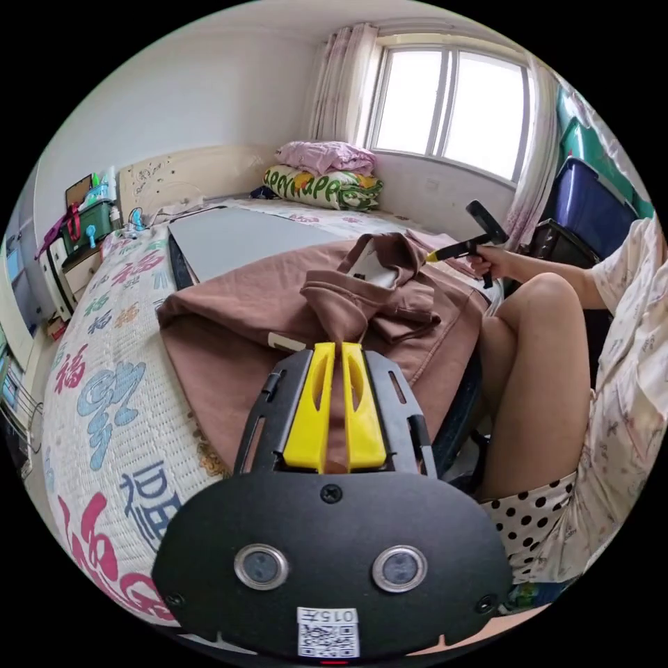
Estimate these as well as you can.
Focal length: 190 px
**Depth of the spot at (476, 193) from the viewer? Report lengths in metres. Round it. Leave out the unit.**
1.14

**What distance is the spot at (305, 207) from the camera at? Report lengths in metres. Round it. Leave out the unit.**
1.50

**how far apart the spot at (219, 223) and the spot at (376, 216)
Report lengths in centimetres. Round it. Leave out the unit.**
134

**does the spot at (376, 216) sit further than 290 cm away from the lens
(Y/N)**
N

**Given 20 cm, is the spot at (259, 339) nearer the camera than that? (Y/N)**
N

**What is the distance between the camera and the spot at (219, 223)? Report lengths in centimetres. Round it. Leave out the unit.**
86

